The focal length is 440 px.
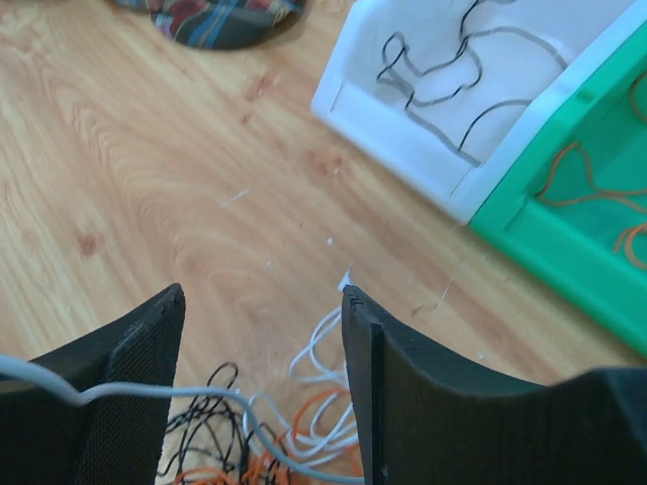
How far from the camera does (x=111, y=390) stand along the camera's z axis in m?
0.081

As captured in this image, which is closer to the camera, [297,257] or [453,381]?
[453,381]

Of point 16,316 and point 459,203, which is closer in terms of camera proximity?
point 459,203

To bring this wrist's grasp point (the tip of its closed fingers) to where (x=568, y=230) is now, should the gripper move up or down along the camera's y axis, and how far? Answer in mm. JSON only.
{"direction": "up", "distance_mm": 24}

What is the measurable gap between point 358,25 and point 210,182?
13.5 cm

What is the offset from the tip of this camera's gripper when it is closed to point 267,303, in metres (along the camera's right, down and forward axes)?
(-0.013, 0.018, 0.108)

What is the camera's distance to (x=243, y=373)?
24.0 cm

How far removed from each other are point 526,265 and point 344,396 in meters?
0.115

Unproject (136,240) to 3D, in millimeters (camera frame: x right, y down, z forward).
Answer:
(-124, -1, 278)

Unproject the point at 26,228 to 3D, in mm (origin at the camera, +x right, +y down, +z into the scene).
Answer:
(-210, -10, 287)

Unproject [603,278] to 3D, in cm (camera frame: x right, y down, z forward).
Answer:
(12.7, 1.6, 21.0)

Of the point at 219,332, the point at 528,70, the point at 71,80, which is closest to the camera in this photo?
the point at 219,332

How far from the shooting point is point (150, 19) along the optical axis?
36.7 cm

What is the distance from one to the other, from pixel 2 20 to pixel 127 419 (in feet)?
1.541

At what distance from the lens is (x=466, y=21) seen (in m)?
0.323

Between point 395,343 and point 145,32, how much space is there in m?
0.377

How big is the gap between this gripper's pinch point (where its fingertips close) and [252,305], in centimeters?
11.2

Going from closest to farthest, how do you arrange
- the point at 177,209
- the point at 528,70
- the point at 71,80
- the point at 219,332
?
the point at 219,332, the point at 177,209, the point at 528,70, the point at 71,80

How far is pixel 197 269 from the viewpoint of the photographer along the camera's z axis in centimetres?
26.7

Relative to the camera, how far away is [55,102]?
1.102 feet

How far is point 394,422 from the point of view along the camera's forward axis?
3.27 inches

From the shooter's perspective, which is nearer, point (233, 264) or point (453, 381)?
point (453, 381)

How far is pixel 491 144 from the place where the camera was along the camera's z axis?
28.6 cm

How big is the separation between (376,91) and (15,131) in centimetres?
28.5

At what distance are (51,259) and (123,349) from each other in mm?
237

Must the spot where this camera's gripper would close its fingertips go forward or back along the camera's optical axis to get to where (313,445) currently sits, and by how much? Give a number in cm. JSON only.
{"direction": "forward", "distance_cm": 7.5}

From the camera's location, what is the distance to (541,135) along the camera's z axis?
0.207 metres
